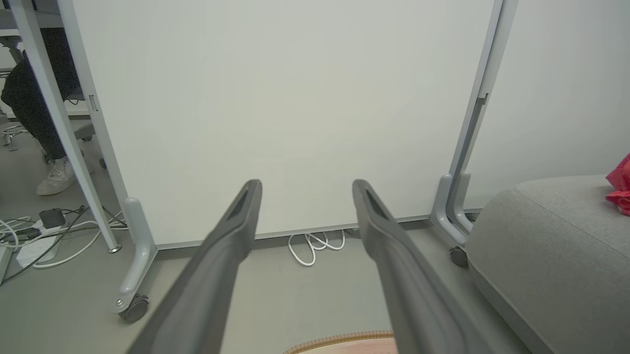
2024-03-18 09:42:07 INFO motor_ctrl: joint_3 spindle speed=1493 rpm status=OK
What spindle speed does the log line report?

1493 rpm

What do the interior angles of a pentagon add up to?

The interior angles of a pentagon add up to 540 degrees.

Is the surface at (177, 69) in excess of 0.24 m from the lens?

yes

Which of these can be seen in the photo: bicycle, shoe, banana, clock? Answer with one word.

Shoe

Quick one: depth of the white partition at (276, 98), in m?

approx. 0.592 m

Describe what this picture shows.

Two grey gripper fingers point toward a white board on a wheeled metal frame, with a light grey upholstered seat on the right and cables on the floor to the left.

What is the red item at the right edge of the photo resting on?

It is resting on the light grey upholstered piece.

